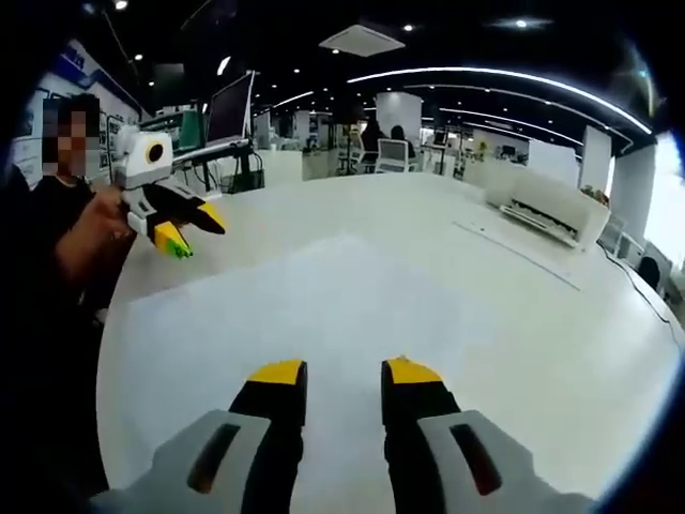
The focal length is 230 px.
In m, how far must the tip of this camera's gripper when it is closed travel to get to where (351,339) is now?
0.042

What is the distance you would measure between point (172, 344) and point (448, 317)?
9.86 inches

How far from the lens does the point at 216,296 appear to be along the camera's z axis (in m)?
0.204

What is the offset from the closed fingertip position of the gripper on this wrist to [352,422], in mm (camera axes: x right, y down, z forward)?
(-6, 43, -18)

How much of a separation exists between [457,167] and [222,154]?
17.571ft

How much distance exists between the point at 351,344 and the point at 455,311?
4.26 inches

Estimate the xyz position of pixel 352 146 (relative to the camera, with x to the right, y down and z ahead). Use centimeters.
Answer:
(16.7, -205.4, 370.6)

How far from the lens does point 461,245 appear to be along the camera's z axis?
0.318 metres

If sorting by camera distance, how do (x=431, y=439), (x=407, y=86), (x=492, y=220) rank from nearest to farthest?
1. (x=431, y=439)
2. (x=492, y=220)
3. (x=407, y=86)

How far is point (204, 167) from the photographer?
120.6 centimetres

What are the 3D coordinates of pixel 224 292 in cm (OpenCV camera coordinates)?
(-12.3, 3.4, 20.9)

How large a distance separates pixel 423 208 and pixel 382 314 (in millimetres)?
350

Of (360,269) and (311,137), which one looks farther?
(311,137)

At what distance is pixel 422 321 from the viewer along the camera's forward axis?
0.185m

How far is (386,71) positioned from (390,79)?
0.768 meters

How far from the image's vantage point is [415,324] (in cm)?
18.3

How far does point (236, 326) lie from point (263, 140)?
3.707 m

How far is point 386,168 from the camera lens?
2.942 meters

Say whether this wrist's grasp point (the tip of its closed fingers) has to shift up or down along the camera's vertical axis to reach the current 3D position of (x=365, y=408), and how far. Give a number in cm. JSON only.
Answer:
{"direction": "down", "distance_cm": 3.7}

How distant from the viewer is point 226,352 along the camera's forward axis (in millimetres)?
148

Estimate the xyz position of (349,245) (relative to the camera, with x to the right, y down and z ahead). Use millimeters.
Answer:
(8, -19, 304)

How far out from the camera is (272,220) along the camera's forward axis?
0.383 m

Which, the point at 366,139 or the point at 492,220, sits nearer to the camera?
the point at 492,220

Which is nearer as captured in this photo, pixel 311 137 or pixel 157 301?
pixel 157 301

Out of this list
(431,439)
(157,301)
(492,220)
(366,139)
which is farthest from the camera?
(366,139)

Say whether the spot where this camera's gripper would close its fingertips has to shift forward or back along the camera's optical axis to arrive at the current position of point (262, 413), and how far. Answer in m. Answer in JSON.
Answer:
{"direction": "back", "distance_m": 0.069}

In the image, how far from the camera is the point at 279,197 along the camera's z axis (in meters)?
0.506
